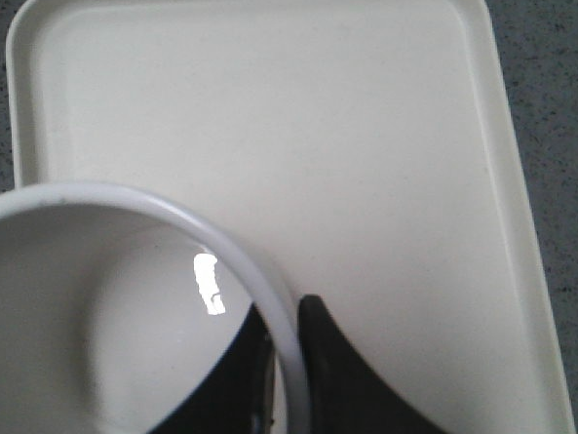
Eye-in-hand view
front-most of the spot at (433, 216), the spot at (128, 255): The spot at (128, 255).
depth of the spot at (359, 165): 22.7 centimeters.
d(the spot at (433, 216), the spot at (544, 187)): 6.0 centimeters.
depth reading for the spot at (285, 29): 23.1 centimeters.
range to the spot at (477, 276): 22.7 centimeters.
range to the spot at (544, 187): 23.9 centimeters.
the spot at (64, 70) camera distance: 21.5 centimeters.
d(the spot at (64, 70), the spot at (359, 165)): 14.1 centimeters.
